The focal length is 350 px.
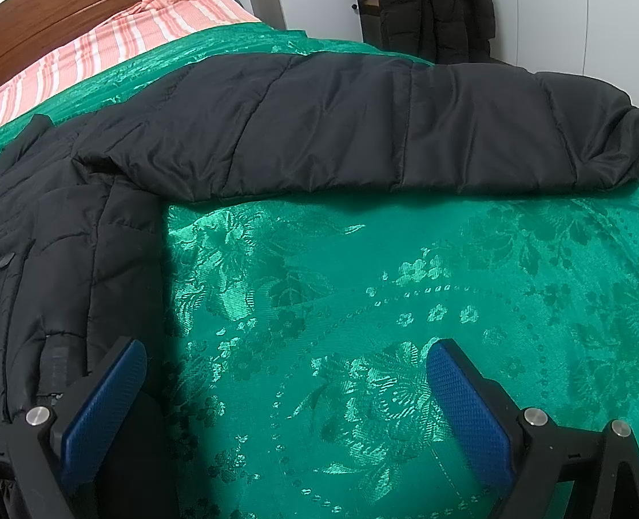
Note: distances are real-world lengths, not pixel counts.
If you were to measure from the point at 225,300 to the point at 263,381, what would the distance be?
1.53 inches

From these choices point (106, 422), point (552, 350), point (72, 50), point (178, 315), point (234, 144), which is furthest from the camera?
point (72, 50)

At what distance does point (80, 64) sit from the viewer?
1.027 metres

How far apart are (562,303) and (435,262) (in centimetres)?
5.4

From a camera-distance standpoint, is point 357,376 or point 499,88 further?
point 499,88

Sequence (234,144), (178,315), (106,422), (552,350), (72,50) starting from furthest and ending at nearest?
(72,50) > (234,144) > (178,315) > (552,350) > (106,422)

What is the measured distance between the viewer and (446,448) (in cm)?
8.8

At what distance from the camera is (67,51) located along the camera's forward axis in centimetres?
108.0

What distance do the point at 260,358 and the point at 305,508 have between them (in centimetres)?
5.4

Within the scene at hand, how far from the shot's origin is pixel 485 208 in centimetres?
14.5

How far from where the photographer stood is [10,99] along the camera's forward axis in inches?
37.36

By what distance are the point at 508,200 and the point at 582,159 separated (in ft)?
0.153

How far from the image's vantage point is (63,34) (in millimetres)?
1148

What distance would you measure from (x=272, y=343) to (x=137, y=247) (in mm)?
76

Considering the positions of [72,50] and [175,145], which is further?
[72,50]

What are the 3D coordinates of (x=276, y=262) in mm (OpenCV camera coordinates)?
(-18, 1, 144)

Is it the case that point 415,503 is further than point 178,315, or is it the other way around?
point 178,315

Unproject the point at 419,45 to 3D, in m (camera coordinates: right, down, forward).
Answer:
(0.480, -0.967, 1.357)

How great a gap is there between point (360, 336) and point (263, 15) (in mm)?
2004

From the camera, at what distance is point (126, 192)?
17.4cm

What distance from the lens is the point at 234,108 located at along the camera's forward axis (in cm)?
19.0

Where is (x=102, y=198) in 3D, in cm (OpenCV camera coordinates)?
(-12.6, -3.5, 17.5)

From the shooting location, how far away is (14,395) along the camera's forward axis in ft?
0.282
